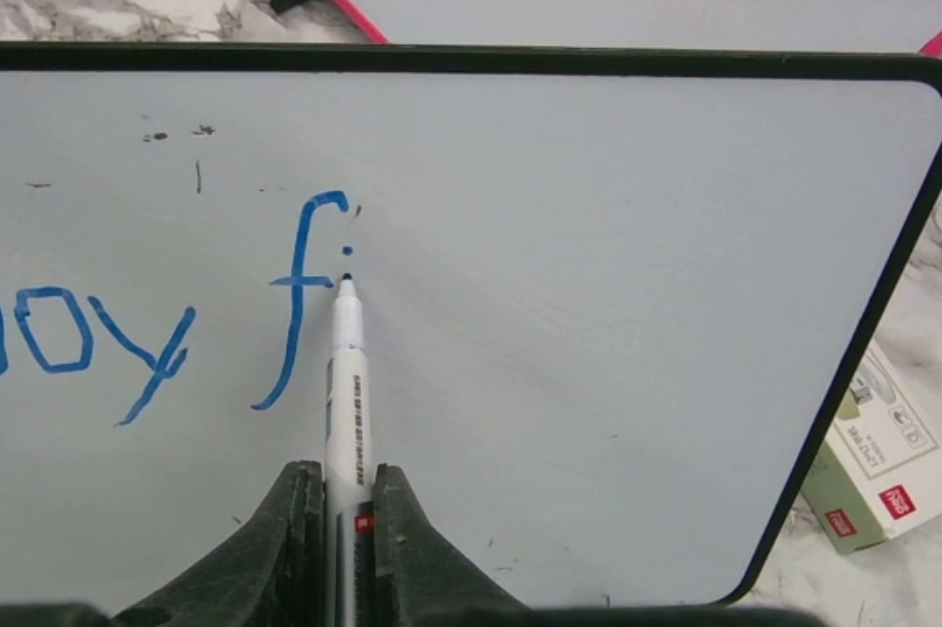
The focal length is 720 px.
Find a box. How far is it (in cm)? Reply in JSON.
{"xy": [885, 479], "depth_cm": 31.1}
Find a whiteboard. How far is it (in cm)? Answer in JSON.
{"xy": [623, 237], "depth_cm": 19.3}
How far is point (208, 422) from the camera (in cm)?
22.1
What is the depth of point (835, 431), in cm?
31.8
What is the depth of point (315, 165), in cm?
17.9
